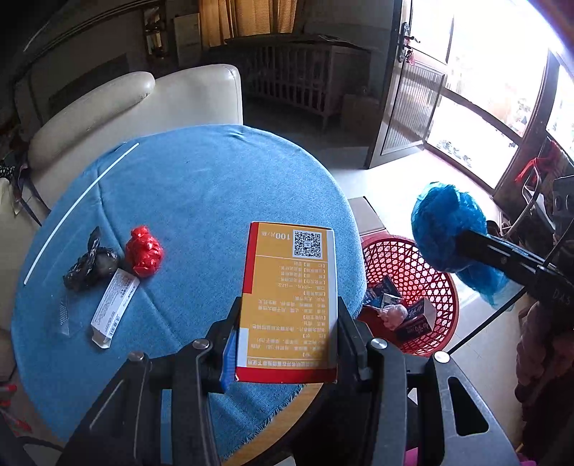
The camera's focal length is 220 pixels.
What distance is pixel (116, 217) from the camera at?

0.355 metres.

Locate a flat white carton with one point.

(111, 309)

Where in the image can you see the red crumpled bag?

(145, 255)

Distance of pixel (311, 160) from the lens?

0.449 metres.

